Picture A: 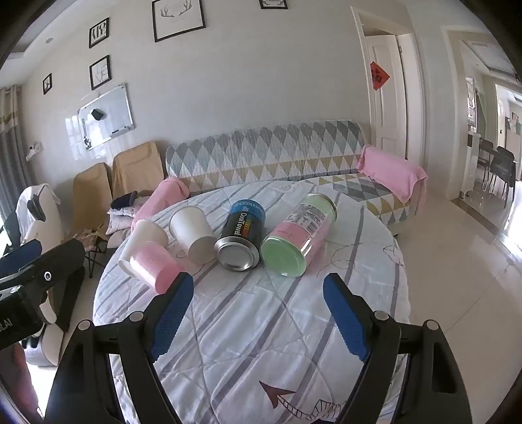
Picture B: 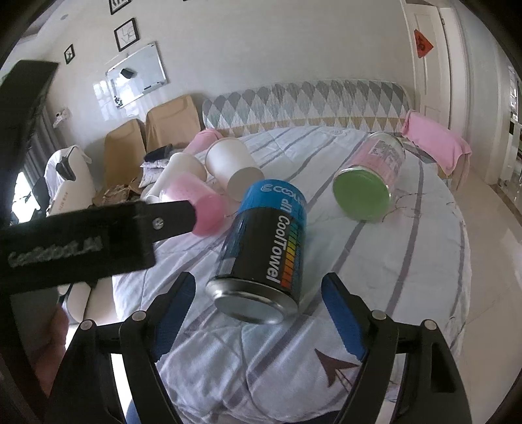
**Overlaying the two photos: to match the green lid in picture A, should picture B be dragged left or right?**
Left

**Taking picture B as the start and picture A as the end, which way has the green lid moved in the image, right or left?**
Left

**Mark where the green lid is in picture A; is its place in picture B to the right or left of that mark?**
Right

